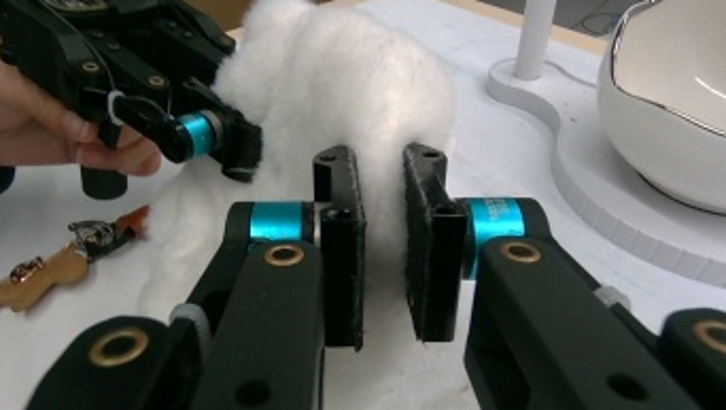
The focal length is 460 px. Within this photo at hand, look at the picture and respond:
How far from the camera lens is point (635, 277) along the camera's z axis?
8.95 inches

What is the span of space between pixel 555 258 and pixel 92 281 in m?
0.251

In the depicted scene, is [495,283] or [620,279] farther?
[620,279]

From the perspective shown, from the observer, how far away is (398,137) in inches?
4.55

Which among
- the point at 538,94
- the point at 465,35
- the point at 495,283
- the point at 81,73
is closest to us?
the point at 495,283

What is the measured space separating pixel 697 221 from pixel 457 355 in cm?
14.2

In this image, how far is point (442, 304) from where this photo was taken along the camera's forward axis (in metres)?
0.092

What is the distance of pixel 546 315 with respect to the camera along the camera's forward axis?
0.206 feet

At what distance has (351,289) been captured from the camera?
8.7cm

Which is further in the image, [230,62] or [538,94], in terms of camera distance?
[538,94]

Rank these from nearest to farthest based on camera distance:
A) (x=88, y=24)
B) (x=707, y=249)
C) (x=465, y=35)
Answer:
(x=88, y=24)
(x=707, y=249)
(x=465, y=35)

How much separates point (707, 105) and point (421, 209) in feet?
0.779

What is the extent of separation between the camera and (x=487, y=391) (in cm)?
7.9

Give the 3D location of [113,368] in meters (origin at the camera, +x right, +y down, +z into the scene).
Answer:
(-0.029, 0.019, 0.051)

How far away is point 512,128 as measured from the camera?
334mm

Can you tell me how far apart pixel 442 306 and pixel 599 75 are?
211 mm

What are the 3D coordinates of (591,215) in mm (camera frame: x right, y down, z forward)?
(123, 6, 255)

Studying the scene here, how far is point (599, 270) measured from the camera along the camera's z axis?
231 millimetres

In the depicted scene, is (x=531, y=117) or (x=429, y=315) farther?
(x=531, y=117)

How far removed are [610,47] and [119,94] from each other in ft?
0.754

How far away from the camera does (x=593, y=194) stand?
0.840ft

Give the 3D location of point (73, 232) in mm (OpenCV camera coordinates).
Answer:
(-182, 17, 279)

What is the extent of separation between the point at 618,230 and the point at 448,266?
191 millimetres
